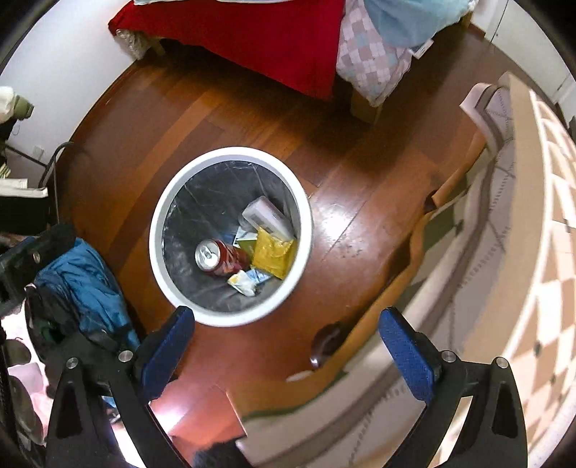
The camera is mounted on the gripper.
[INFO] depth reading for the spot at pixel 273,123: 63 centimeters
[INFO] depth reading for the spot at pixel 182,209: 35 centimeters
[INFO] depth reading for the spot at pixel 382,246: 52 centimeters
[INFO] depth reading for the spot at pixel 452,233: 24 centimeters
